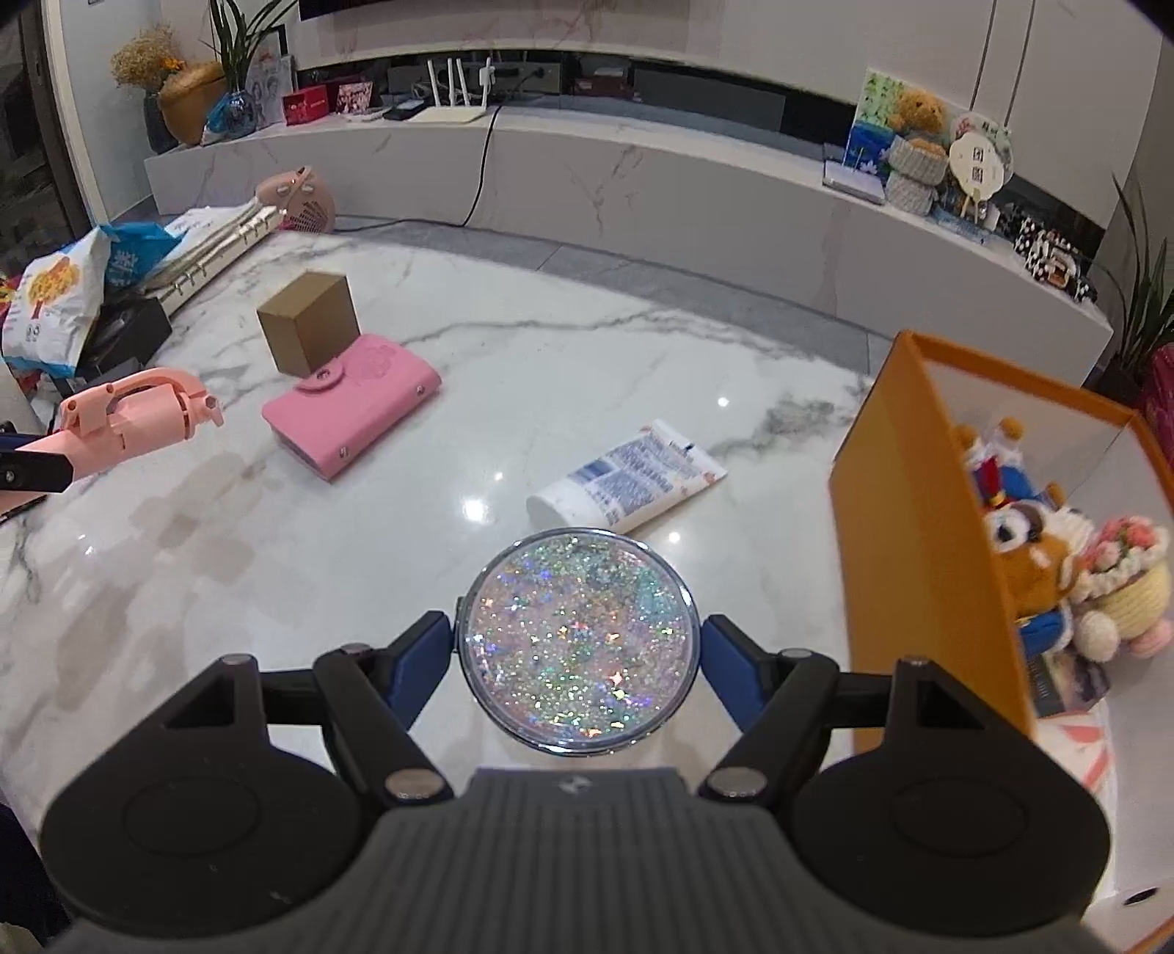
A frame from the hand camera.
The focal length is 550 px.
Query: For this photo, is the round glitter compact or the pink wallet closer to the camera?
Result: The round glitter compact.
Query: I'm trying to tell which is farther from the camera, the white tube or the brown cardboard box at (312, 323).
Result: The brown cardboard box.
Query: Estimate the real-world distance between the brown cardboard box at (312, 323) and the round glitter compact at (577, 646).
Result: 30.7 cm.
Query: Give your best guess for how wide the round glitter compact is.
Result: 6.0 cm.
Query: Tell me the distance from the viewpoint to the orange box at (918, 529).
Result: 19.9 cm.
